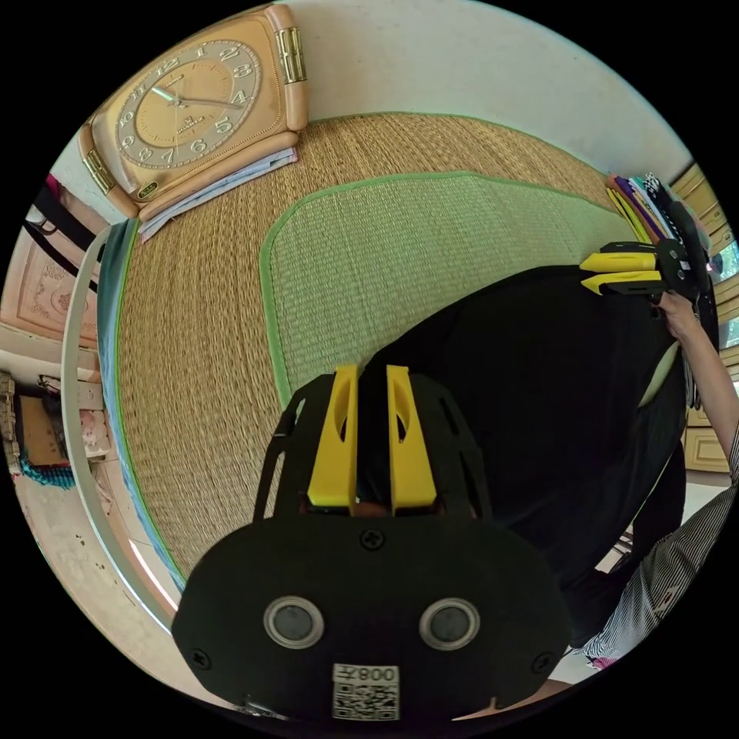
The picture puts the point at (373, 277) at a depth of 21.4cm.
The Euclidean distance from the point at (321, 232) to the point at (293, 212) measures 5.8cm.
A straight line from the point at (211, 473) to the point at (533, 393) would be 37.1cm long.
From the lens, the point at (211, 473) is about 19.2cm away.
